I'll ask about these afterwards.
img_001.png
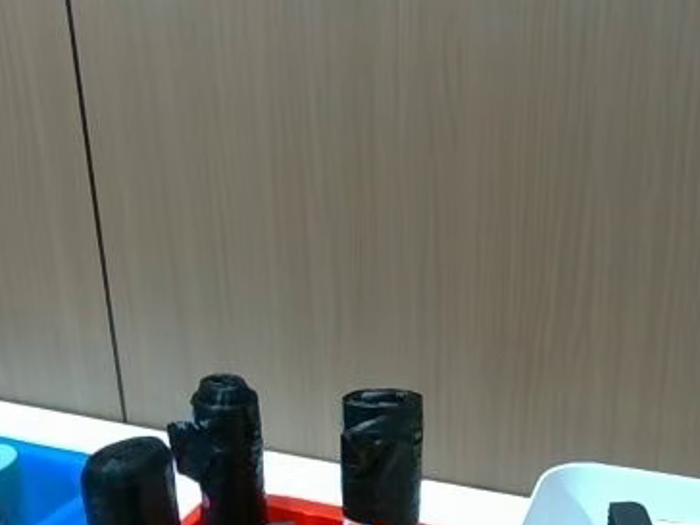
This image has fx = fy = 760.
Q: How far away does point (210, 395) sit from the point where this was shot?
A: 0.453 m
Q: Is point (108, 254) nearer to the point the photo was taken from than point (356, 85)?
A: no
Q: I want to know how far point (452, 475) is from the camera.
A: 0.635 m
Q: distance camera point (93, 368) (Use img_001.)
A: 0.762 m
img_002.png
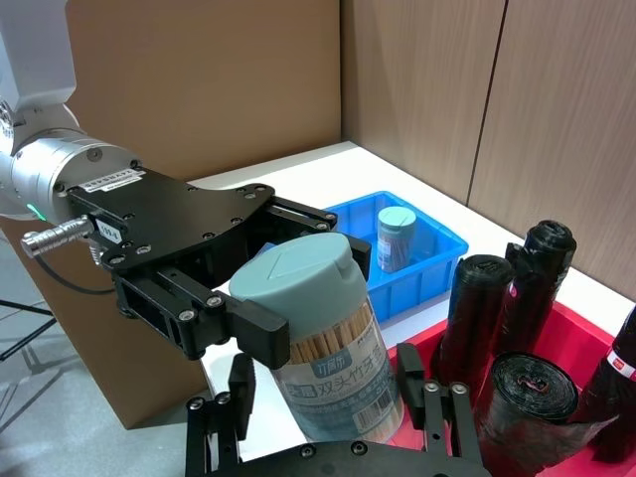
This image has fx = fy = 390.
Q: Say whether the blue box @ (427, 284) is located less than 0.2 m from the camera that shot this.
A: no
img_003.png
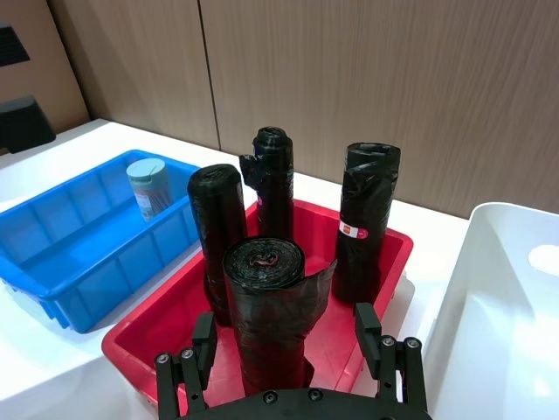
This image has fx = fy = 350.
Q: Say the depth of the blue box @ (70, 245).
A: 0.452 m
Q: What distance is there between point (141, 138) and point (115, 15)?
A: 0.228 m
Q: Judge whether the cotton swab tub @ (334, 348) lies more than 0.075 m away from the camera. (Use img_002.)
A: yes
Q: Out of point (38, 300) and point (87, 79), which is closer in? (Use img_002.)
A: point (87, 79)
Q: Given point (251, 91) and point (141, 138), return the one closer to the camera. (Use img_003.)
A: point (251, 91)
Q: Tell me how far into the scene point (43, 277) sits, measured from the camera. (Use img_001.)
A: 0.758 m
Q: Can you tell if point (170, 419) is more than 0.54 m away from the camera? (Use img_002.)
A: yes
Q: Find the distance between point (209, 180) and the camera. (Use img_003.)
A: 0.259 m
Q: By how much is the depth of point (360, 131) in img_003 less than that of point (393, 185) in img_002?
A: 0.265 m
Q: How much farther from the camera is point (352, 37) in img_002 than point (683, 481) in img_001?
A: 0.401 m
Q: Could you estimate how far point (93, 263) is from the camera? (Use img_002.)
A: 0.768 m
